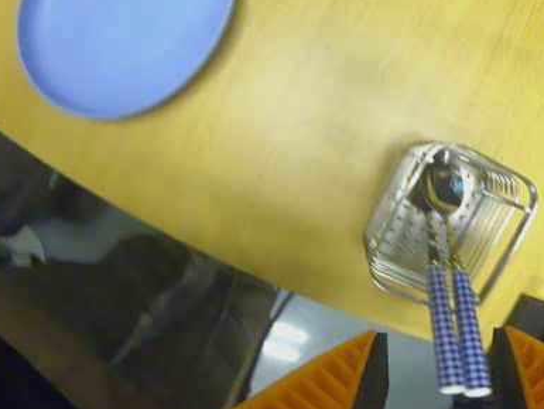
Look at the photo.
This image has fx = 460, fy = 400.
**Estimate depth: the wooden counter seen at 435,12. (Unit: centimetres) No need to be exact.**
32

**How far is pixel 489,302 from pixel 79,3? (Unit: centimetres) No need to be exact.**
47

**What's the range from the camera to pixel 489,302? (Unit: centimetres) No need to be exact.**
35

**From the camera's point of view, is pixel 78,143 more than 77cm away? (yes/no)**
No

